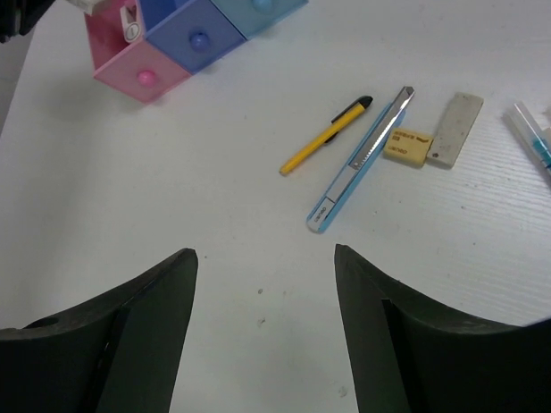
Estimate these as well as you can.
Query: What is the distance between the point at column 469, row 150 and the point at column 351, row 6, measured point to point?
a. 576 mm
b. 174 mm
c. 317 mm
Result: b. 174 mm
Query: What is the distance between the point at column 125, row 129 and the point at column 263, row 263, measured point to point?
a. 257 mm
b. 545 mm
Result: a. 257 mm
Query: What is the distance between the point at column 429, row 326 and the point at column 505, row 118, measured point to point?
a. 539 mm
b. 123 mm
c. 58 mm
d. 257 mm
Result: d. 257 mm
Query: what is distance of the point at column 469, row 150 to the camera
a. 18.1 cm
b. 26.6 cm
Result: b. 26.6 cm
